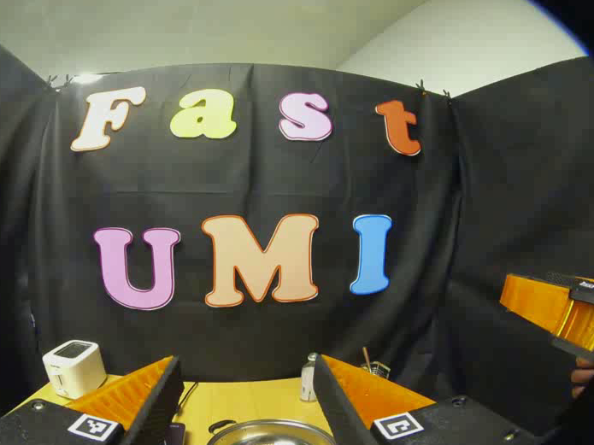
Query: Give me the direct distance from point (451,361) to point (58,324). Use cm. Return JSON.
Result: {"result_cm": 141.4}
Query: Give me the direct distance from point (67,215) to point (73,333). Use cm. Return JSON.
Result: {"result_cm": 47.1}
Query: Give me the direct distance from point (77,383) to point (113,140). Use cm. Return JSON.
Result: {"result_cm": 88.0}
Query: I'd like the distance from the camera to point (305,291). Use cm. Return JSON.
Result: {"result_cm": 79.0}
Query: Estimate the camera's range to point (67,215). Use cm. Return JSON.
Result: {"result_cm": 66.7}
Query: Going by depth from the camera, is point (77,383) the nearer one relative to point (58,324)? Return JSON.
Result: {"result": true}
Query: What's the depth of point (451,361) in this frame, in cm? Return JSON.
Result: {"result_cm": 75.3}
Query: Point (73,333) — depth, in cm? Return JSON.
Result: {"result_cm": 62.0}
